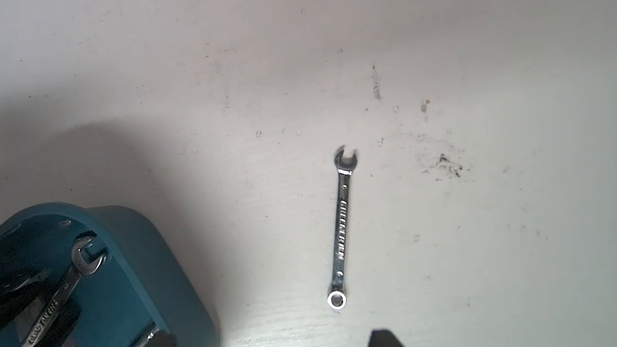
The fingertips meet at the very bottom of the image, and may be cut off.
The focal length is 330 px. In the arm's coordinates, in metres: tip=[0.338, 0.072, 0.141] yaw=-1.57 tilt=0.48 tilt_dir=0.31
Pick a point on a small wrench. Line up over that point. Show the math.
Small wrench: pixel (340, 230)
Spot straight below the gripper: (302, 237)
Error right in the image ≈ 0.026 m
Error up in the image ≈ 0.006 m
Image right, in the arm's axes = (cos(yaw), sin(yaw)) = (cos(-1.57), sin(-1.57)) = (0.001, -1.000)
Image up, in the arm's axes = (-sin(yaw), cos(yaw)) = (1.000, 0.001)
Move = error right × image right + error up × image up = 0.026 × (0.001, -1.000) + 0.006 × (1.000, 0.001) = (0.006, -0.026) m
New position = tip + move = (0.338, 0.072) + (0.006, -0.026) = (0.344, 0.046) m
Distance to move = √(0.006² + (-0.026)²) = 0.027 m
Already lined up (within 0.02 m)? 0.027 ≥ 0.02, so no
